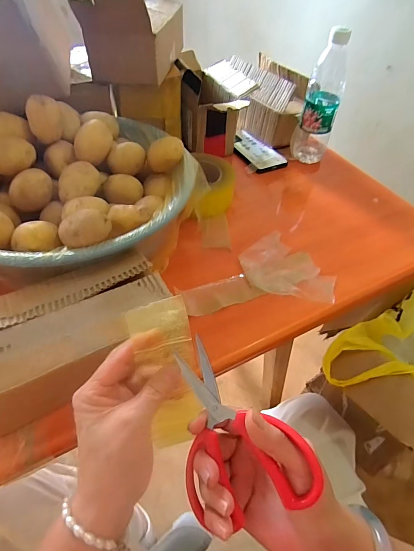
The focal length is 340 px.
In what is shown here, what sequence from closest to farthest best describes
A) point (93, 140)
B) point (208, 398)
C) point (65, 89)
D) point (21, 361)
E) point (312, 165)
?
point (208, 398), point (21, 361), point (93, 140), point (65, 89), point (312, 165)

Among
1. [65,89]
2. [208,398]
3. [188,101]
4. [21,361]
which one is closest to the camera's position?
[208,398]

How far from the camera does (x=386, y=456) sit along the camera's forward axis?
619mm

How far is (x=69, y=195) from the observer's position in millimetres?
421

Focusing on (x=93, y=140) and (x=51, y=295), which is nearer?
(x=51, y=295)

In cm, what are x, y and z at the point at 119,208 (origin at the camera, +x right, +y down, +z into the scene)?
(-10.1, -7.8, 39.4)

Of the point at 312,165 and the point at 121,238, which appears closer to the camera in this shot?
the point at 121,238

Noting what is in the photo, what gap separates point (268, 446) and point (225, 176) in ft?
1.433

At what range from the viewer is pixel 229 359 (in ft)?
1.338

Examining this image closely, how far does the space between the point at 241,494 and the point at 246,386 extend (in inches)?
33.33

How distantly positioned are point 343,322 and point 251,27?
4.610 feet

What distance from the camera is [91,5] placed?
0.447 m

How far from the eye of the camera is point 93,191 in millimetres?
439

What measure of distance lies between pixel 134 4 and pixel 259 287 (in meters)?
0.407

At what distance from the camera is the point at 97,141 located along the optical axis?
1.468 ft

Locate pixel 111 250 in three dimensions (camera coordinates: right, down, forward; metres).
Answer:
(-0.102, -0.027, 0.363)

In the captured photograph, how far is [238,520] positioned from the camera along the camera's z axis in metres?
0.244

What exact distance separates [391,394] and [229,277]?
0.914 ft

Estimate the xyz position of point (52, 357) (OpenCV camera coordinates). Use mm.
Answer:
(-142, 75, 314)

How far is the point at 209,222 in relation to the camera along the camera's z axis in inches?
22.02

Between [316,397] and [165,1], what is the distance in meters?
0.732

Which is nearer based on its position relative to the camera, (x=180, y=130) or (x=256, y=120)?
(x=180, y=130)
